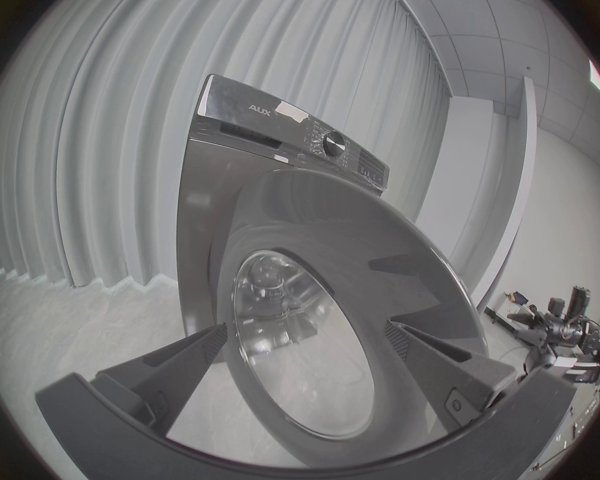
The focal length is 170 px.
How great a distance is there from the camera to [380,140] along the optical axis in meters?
1.170

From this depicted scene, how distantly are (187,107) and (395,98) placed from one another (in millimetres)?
1502

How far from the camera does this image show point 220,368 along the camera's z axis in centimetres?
51.3

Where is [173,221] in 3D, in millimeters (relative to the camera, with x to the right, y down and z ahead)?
(-599, -88, 690)

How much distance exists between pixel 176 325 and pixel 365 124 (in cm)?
164.0

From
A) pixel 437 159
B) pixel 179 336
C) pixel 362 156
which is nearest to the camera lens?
pixel 362 156

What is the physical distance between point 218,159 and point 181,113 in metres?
0.575

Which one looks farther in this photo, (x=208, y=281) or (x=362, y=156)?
(x=362, y=156)

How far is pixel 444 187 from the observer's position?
1819mm

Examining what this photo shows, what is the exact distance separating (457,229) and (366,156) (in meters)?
2.344

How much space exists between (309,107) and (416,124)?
1.335 meters

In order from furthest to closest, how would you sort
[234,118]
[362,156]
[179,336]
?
1. [179,336]
2. [362,156]
3. [234,118]

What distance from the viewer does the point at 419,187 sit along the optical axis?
1834 millimetres

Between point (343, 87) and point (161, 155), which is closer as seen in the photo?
point (161, 155)

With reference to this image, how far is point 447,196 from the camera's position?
181.0 centimetres

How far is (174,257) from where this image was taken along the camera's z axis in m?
0.757

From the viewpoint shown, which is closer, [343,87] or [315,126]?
[315,126]

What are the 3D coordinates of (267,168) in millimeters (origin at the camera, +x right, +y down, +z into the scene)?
(-65, -145, 325)

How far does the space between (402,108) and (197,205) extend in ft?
5.832

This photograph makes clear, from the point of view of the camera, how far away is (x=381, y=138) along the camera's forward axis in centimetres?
116.5

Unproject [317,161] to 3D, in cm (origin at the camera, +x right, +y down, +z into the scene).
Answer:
(4.0, -18.1, 36.9)

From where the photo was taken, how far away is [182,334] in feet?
1.872

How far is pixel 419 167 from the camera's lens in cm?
164.2
